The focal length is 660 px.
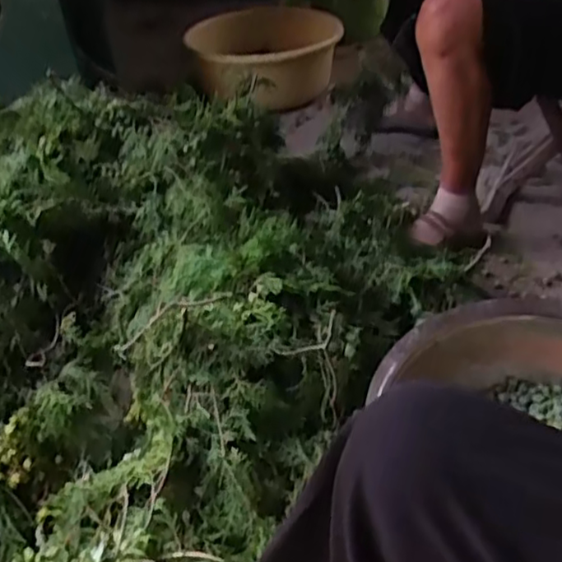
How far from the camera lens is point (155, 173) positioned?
42.88 inches

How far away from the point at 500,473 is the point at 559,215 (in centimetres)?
108.1

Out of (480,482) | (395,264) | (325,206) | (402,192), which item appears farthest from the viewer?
(402,192)

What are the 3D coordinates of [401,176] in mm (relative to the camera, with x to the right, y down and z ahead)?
(267, -232, 1459)

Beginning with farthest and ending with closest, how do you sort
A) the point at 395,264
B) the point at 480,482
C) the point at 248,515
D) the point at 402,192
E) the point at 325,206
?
the point at 402,192
the point at 325,206
the point at 395,264
the point at 248,515
the point at 480,482

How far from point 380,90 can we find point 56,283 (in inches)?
32.85

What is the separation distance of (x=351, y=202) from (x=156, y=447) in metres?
0.483

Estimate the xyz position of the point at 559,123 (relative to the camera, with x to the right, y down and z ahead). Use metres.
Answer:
(0.528, -0.300, 1.246)

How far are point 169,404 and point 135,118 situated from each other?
0.548 metres

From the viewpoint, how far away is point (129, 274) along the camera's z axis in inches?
40.11

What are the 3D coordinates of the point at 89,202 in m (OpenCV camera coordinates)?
(-0.308, -0.127, 1.053)

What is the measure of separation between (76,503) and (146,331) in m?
0.226

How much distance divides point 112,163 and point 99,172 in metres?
0.029

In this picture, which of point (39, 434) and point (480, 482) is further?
point (39, 434)

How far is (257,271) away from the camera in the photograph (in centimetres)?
87.8

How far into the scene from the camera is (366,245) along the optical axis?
0.997m

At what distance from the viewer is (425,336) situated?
34.92 inches

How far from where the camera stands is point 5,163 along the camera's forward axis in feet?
3.603

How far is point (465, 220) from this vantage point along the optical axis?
1.205 m

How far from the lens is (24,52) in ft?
4.674

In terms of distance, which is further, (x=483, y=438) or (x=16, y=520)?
(x=16, y=520)

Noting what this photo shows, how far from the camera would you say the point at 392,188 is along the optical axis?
54.83 inches
